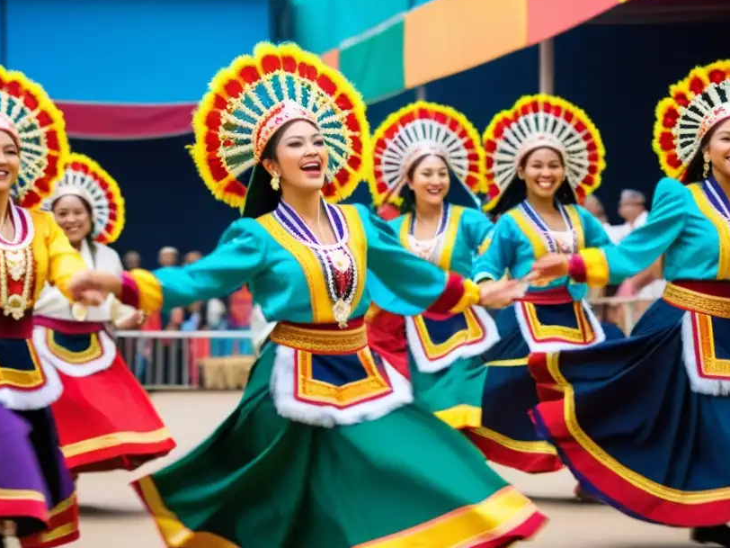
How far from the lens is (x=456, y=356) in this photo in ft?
28.0

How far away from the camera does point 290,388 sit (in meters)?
5.10

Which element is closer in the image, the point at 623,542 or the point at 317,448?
the point at 317,448

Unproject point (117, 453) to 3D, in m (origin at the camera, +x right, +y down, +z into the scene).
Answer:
(-1.08, 0.78, 7.61)

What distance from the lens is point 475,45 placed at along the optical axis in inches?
618

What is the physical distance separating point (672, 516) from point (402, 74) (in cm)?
1191

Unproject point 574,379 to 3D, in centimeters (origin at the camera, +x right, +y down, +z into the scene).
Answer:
(77, 39, 639)

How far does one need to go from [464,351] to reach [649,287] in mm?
5109

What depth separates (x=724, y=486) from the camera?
20.1ft

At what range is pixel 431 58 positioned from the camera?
16849 millimetres

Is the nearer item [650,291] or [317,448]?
[317,448]

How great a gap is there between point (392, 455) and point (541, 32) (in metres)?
9.90

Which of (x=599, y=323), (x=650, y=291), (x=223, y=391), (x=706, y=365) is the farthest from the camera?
(x=223, y=391)

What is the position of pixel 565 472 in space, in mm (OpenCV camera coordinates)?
(1078, 1070, 9366)

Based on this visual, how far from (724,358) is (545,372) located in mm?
654

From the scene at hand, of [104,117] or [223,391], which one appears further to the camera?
[104,117]

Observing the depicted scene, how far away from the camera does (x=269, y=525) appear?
16.6ft

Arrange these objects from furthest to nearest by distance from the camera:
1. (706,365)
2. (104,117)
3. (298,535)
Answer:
(104,117) → (706,365) → (298,535)

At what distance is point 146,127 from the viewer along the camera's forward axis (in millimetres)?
21229

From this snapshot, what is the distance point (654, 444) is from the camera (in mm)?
6270

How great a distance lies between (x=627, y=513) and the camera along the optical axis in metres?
6.16

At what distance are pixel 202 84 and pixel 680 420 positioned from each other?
16398 millimetres

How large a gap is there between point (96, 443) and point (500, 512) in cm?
324
